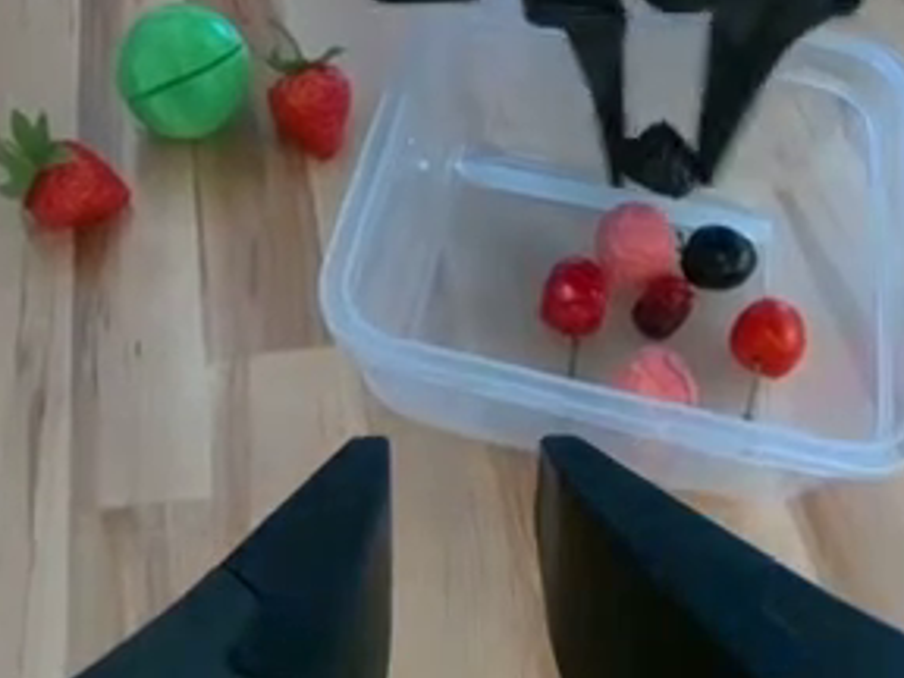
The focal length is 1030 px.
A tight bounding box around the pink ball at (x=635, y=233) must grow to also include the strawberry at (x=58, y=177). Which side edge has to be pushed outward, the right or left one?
left
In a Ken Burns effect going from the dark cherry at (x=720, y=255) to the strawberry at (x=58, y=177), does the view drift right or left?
left
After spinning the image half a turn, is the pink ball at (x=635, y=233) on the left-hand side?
yes
